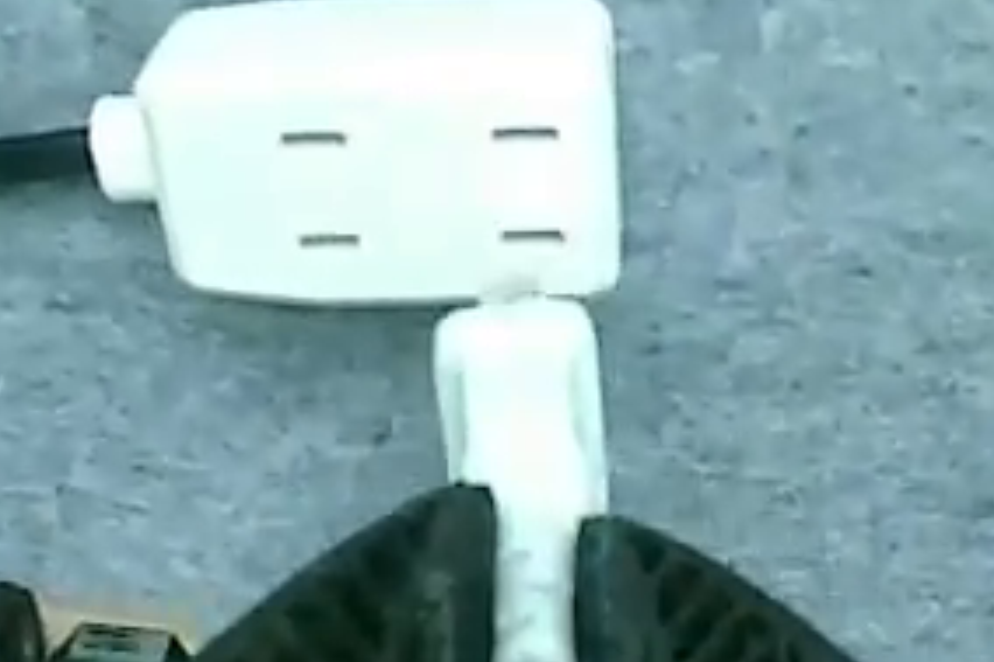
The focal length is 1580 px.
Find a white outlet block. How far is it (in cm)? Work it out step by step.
Pixel: (390, 148)
Edge pixels: (92, 148), (617, 148)
Span in pixels = 617 - 92 = 525 px
Real span ≈ 5.6 cm
Distance = focal length · real span / span in pixels = 1580 · 5.6 / 525 = 16.9 cm
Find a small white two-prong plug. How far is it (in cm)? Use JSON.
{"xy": [519, 422], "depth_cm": 14.2}
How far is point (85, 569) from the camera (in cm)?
21.0
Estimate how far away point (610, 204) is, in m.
0.166
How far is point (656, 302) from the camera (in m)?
0.194
